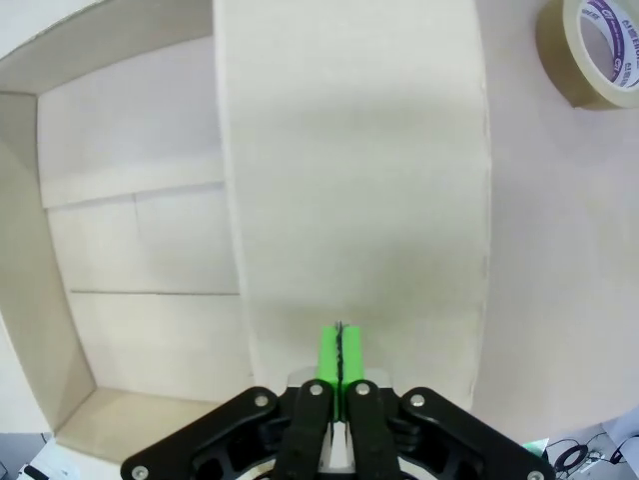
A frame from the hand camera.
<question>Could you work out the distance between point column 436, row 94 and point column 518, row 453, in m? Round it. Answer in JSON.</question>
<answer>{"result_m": 0.15}</answer>
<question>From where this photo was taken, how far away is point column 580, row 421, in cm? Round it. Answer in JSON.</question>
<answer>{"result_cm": 32}</answer>
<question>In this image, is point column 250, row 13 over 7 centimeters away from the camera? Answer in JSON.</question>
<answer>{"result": true}</answer>
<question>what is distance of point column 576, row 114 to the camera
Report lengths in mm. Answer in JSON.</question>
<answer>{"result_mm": 237}</answer>
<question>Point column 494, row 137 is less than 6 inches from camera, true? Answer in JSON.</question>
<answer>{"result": false}</answer>
